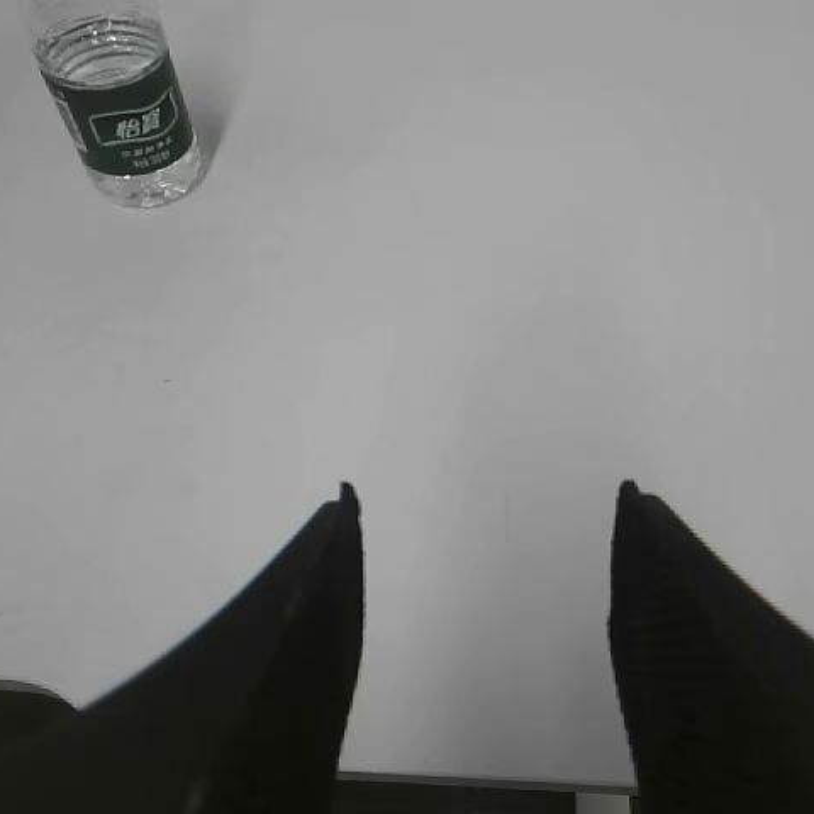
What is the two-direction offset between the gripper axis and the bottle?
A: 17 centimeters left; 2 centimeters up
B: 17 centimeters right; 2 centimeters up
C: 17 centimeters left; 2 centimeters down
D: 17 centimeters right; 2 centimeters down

A: 17 centimeters left; 2 centimeters up

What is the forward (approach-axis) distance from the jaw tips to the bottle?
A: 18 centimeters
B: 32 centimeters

B: 32 centimeters

